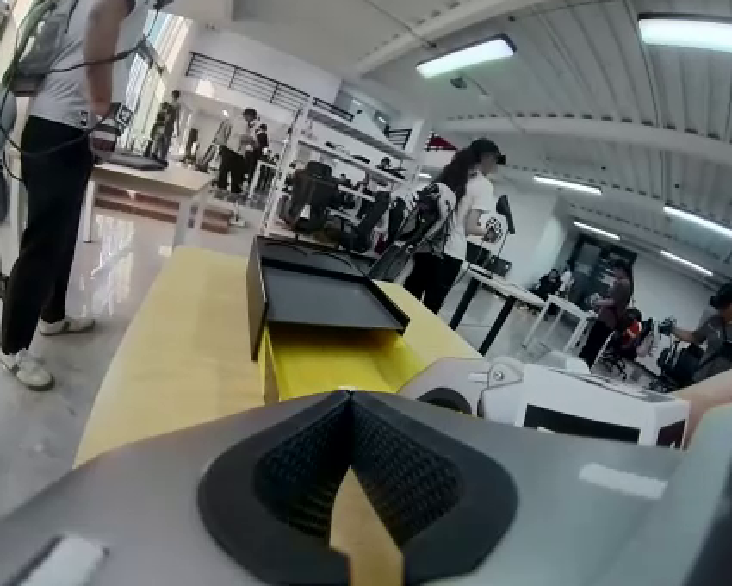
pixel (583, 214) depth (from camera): 2030.9 cm
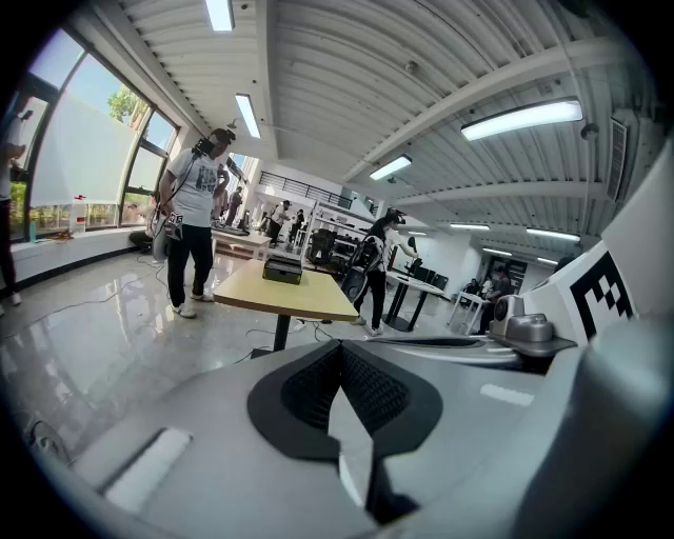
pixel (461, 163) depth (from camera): 928.8 cm
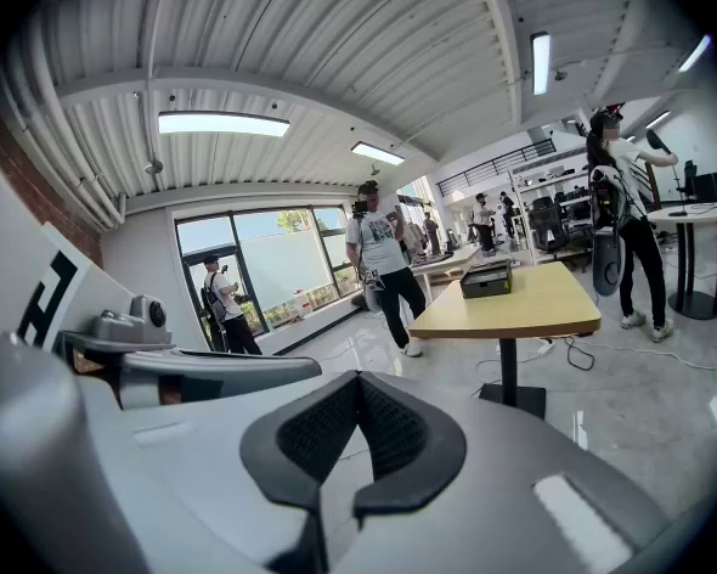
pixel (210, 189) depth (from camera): 1053.9 cm
